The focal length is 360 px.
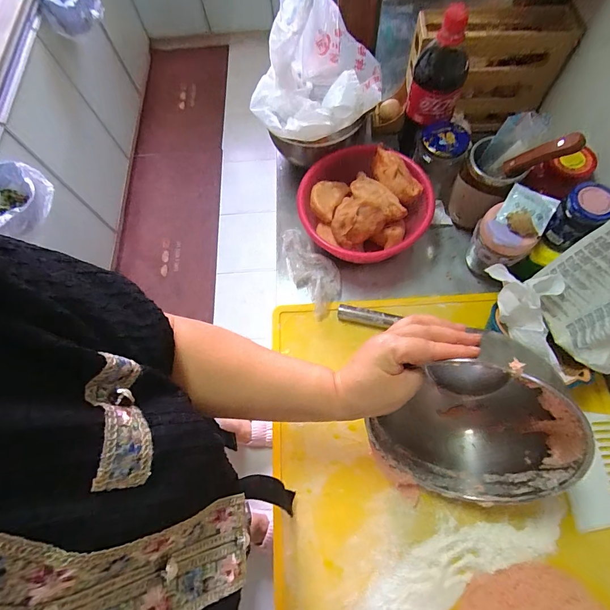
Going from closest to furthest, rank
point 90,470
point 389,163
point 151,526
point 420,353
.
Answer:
1. point 90,470
2. point 151,526
3. point 420,353
4. point 389,163

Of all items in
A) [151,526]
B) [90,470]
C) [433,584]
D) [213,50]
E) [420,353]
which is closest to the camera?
[90,470]

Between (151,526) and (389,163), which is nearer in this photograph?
(151,526)

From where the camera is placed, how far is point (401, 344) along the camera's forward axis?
356 mm

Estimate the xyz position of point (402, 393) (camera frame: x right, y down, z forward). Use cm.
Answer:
(9.7, 8.8, 35.5)

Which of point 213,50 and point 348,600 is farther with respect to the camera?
point 213,50

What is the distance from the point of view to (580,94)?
0.54 metres

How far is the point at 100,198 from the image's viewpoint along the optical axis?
1723mm

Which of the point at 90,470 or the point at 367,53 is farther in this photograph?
the point at 367,53

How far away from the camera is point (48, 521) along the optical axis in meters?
0.18

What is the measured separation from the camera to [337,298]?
609 millimetres

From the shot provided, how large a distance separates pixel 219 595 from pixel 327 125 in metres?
0.56

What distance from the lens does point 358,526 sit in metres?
0.49

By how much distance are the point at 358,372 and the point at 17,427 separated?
266 mm

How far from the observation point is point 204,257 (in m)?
1.67

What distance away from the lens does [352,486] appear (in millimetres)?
505

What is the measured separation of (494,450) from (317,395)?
11.50 inches

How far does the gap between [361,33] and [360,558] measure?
2.739ft

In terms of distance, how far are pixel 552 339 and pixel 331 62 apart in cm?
56.2

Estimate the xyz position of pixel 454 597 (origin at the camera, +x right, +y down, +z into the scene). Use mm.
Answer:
(190, 371, 453)

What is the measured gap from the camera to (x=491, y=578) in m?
0.45

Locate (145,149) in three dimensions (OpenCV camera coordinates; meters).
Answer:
(-0.851, -0.830, 1.905)

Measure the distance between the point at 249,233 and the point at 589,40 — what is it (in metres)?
1.35
